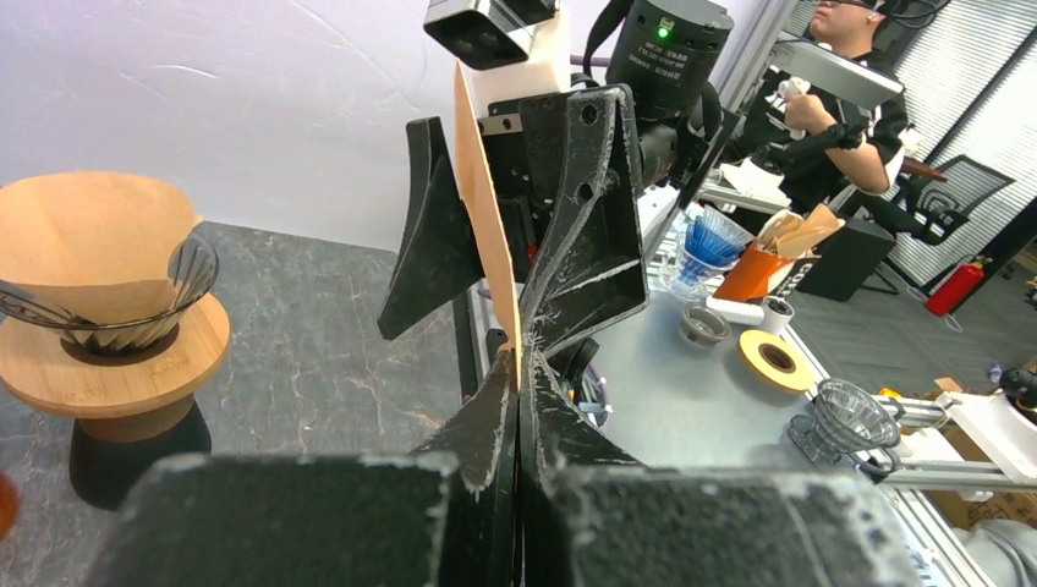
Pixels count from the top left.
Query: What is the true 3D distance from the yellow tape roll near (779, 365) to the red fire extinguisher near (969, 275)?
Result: 3384 mm
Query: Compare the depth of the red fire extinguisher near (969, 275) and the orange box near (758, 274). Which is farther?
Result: the red fire extinguisher
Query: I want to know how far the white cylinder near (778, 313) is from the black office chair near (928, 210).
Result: 3216 mm
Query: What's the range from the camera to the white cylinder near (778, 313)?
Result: 839 mm
